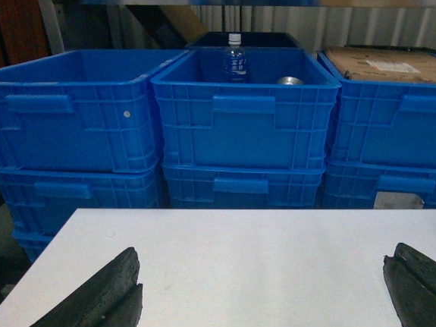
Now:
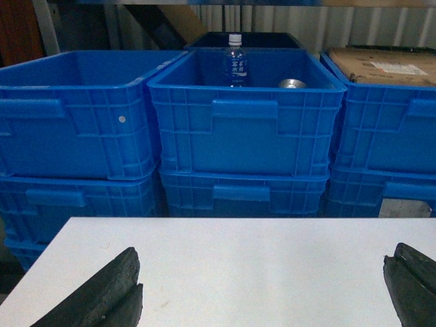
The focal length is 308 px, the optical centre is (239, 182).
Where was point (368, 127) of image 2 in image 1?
[362, 122]
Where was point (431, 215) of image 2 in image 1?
[423, 207]
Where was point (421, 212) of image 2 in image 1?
[414, 205]
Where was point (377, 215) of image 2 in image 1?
[372, 207]
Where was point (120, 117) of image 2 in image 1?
[125, 113]
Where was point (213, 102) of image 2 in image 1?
[213, 97]
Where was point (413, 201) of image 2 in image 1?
[406, 194]
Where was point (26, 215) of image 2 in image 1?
[33, 207]
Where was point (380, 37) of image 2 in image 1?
[378, 37]
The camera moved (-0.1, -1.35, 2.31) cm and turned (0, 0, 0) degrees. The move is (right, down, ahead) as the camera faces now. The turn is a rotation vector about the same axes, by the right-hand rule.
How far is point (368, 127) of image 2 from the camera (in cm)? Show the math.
Same point in image 1: (362, 122)
Lens distortion: small
Without the rotation = (362, 122) rotated by (0, 0, 0) degrees = (362, 122)
Disparity in x = 362 - 368 = -6 px, too small to triangulate
Depth ≈ 53.0 cm
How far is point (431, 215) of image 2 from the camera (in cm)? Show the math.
Same point in image 1: (423, 207)
Lens distortion: small
Without the rotation = (423, 207) rotated by (0, 0, 0) degrees = (423, 207)
Disparity in x = 423 - 431 = -8 px, too small to triangulate
Depth ≈ 60.4 cm
